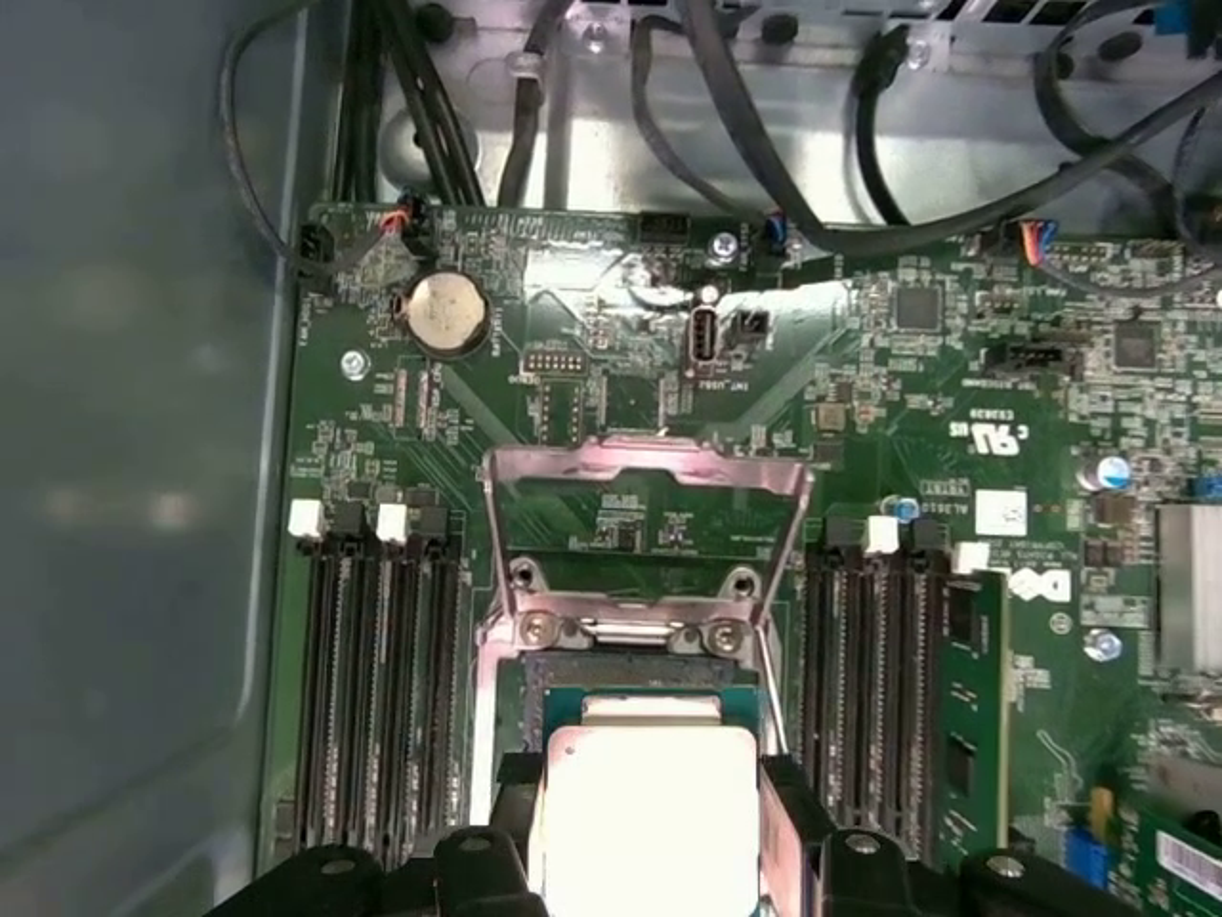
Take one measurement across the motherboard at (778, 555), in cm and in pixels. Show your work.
True size ≈ 22.1 cm
Edge pixels: (287, 529), (1202, 578)
Apparent size = √((1202 − 287)² + (578 − 529)²) = 916 px
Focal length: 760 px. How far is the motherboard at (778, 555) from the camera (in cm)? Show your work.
Depth = focal length × true size / apparent size = 760 × 22.1 / 916 = 18.3 cm
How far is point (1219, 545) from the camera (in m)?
0.186
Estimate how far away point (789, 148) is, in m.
0.216
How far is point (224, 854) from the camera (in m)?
0.178
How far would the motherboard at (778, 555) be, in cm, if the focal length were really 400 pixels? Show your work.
Depth = focal length × true size / apparent size = 400 × 22.1 / 916 = 9.7 cm
